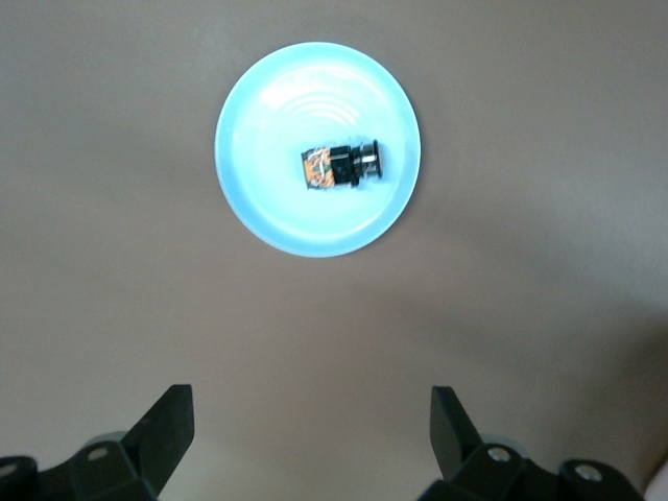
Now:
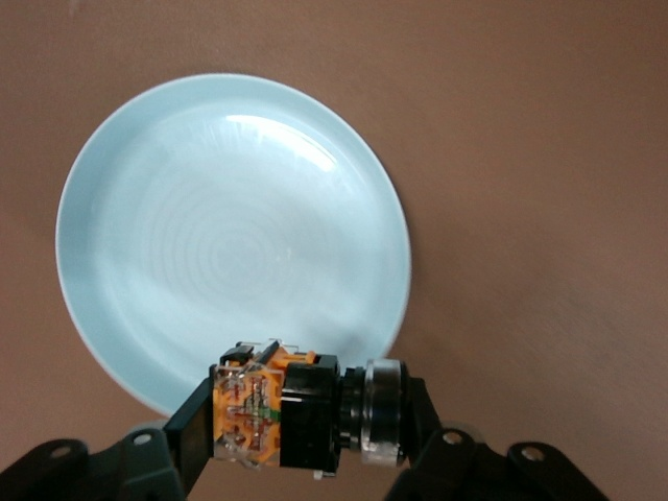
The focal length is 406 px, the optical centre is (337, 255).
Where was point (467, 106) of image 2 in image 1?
[431, 25]
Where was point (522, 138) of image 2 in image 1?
[468, 33]
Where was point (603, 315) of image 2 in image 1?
[545, 128]
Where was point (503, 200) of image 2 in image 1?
[466, 74]
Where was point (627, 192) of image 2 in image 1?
[540, 47]
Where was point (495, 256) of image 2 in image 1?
[469, 109]
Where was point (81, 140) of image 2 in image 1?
[217, 109]
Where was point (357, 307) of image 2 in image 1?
[395, 161]
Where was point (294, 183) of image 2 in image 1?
[342, 98]
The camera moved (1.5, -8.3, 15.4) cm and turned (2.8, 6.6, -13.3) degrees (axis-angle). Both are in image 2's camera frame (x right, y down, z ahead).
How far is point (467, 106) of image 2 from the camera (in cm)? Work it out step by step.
Same point in image 1: (431, 25)
Lens distortion: small
Without the rotation = (431, 25) rotated by (-2.8, -6.6, 13.3) degrees = (427, 77)
Disparity in x = 427 - 467 = -40 px
Pixels from centre = 427 - 337 = 90 px
Depth = (focal length * move right - pixels from centre * move ahead) / disparity = (406 * 1.5 - 90 * 15.4) / (-40) = (609 - 1386) / (-40) = -777 / (-40) = 19.4 cm
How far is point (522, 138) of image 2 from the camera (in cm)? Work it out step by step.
Same point in image 1: (468, 33)
Lens distortion: small
Without the rotation = (468, 33) rotated by (-2.8, -6.6, 13.3) degrees = (458, 94)
Disparity in x = 458 - 522 = -64 px
Pixels from centre = 458 - 337 = 121 px
Depth = (focal length * move right - pixels from centre * move ahead) / disparity = (406 * 1.5 - 121 * 15.4) / (-64) = (609 - 1863.4) / (-64) = -1254.4 / (-64) = 19.6 cm
